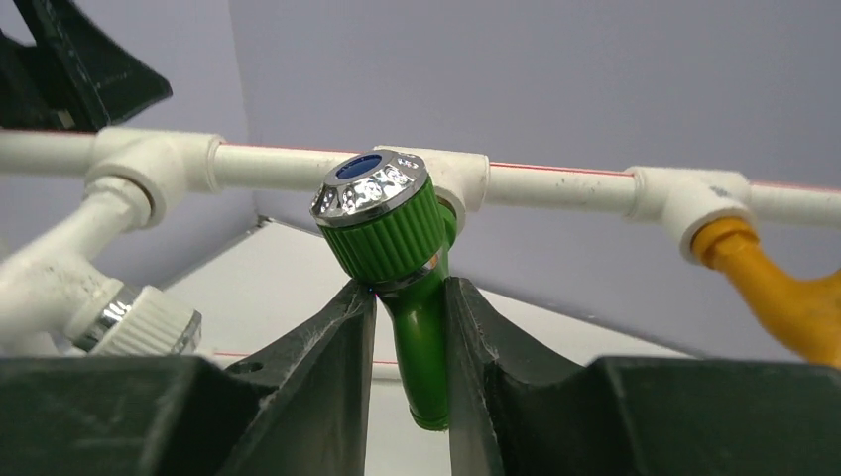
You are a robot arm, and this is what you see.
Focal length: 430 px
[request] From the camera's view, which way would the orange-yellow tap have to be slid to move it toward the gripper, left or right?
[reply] left
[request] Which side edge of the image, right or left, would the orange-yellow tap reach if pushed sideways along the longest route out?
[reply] left
